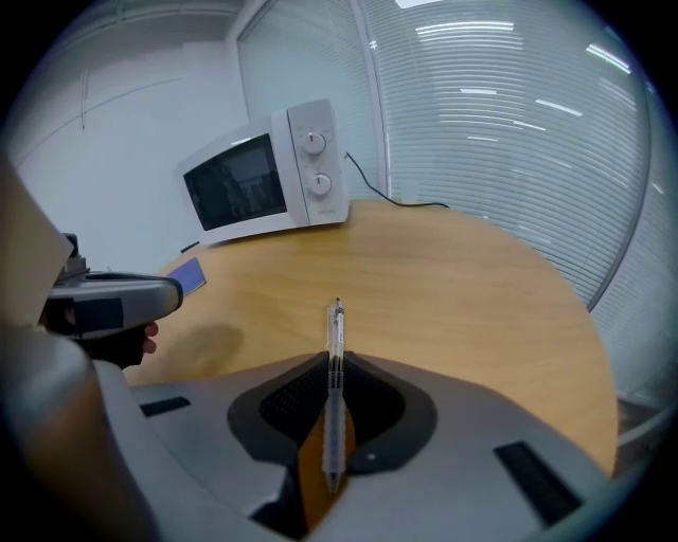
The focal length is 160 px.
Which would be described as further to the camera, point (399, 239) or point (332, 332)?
point (399, 239)

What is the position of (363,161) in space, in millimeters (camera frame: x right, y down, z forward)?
(119, -526, 651)

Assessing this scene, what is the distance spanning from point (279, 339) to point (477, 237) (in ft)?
1.194

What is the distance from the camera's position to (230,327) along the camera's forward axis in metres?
0.151

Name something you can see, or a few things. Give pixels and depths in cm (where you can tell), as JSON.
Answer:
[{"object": "white microwave", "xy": [264, 173], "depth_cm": 27.9}, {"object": "clear pen", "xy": [334, 398]}]

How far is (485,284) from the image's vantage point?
5.87 inches

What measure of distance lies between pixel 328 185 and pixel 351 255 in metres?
0.143

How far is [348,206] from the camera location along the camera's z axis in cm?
33.8

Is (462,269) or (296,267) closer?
(462,269)

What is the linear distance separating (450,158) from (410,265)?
22.23 inches

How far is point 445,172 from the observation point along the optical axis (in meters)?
0.471

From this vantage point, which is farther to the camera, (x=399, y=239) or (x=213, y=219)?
(x=213, y=219)

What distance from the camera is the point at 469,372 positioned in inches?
3.31

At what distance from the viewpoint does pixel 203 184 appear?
289 millimetres

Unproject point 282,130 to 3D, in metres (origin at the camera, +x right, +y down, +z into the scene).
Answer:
(-0.100, -0.254, 0.218)

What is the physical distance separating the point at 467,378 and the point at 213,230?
1.803 ft

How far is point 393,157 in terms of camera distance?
569 mm

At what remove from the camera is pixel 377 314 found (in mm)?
144
